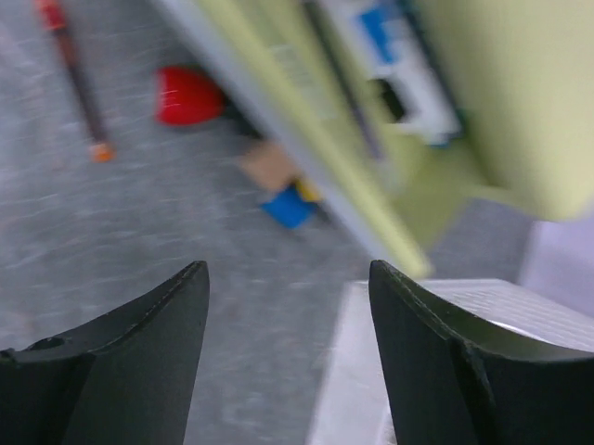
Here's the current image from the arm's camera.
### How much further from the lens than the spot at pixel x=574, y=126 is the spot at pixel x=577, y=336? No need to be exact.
210 millimeters.

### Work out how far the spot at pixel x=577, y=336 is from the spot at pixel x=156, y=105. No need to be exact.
437 millimeters.

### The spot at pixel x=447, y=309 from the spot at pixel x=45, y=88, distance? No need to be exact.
247 millimeters.

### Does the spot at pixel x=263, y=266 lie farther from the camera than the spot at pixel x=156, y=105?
Yes.

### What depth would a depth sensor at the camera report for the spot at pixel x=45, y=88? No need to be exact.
230 millimeters.

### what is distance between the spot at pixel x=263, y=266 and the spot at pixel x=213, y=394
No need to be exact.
123 millimeters.

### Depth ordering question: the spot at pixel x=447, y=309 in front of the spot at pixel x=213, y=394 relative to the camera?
Yes.

